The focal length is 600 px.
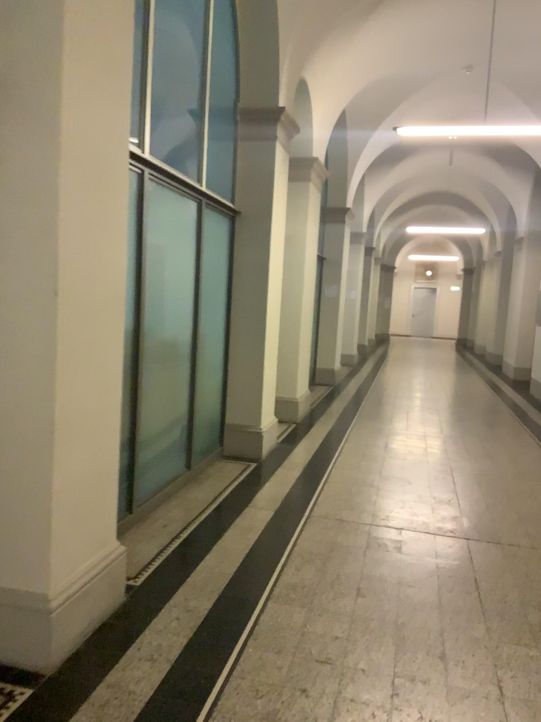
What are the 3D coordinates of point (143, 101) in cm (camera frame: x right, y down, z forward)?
(-71, -142, 341)

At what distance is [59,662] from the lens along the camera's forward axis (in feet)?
7.58

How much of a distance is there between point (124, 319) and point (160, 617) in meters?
1.55

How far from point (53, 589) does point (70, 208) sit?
4.70 ft

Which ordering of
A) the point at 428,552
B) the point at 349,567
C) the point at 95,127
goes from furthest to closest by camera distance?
the point at 428,552 > the point at 349,567 > the point at 95,127

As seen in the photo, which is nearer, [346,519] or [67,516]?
[67,516]

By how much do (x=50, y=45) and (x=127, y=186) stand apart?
1146 millimetres

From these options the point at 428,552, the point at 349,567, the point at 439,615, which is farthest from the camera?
the point at 428,552

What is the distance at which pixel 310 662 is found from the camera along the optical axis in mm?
2408

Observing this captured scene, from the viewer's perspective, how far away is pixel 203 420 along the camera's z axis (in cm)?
493

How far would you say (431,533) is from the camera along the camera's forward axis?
382 cm

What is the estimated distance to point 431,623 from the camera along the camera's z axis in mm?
2748

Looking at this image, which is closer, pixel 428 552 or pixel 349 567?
pixel 349 567

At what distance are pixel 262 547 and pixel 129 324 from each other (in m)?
1.48

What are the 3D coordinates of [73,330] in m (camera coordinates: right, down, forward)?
(-0.74, -0.09, 2.29)

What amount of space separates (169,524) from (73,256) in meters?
2.01

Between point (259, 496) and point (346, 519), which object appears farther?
point (259, 496)

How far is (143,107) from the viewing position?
3.42m

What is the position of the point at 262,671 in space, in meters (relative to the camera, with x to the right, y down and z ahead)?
(-0.03, 1.23, 2.33)

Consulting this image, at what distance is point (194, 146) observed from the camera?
4.31 meters

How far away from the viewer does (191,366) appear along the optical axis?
457cm

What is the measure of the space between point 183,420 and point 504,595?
7.99 ft

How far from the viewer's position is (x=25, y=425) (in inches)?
90.1
